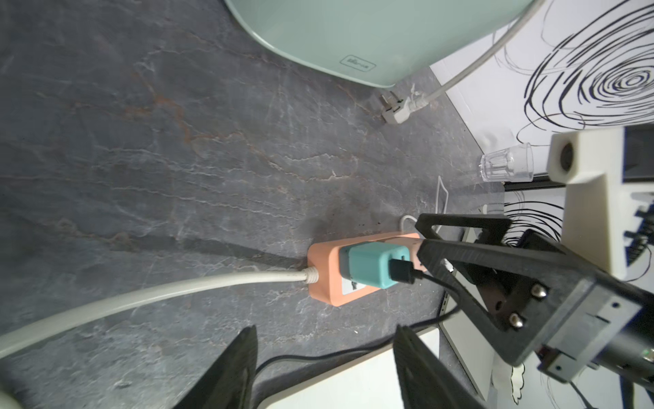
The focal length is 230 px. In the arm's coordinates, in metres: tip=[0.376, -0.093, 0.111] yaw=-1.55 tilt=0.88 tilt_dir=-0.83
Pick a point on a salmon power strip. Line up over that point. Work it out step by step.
Salmon power strip: pixel (322, 279)
Spot straight below the gripper: (234, 286)
Offset right in the image ≈ 0.070 m
Offset up in the image ≈ -0.003 m
Image right, in the arm's axes = (cos(yaw), sin(yaw)) = (cos(-1.55), sin(-1.55)) = (0.021, -1.000)
Image up, in the arm's axes = (-sin(yaw), cos(yaw)) = (1.000, 0.021)
Move = offset right * image right + offset up * image up = 0.070 * (0.021, -1.000) + (-0.003) * (1.000, 0.021) = (-0.002, -0.070) m
Target = tip + move = (0.376, -0.093) + (-0.002, -0.070) = (0.374, -0.163) m
Distance to move = sqrt((-0.002)^2 + (-0.070)^2) = 0.070 m
Lined up before the move (within 0.02 m)? 0.070 >= 0.02, so no
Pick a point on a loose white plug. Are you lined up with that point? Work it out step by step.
Loose white plug: pixel (399, 109)
Spot straight below the gripper: (234, 286)
Offset right in the image ≈ 0.178 m
Offset up in the image ≈ 0.167 m
Image right, in the arm's axes = (cos(yaw), sin(yaw)) = (cos(-1.55), sin(-1.55)) = (0.021, -1.000)
Image up, in the arm's axes = (-sin(yaw), cos(yaw)) = (1.000, 0.021)
Move = offset right * image right + offset up * image up = 0.178 * (0.021, -1.000) + 0.167 * (1.000, 0.021) = (0.171, -0.174) m
Target = tip + move = (0.376, -0.093) + (0.171, -0.174) = (0.547, -0.267) m
Distance to move = sqrt(0.171^2 + (-0.174)^2) = 0.244 m
Lined up (within 0.02 m)? 0.244 >= 0.02, so no
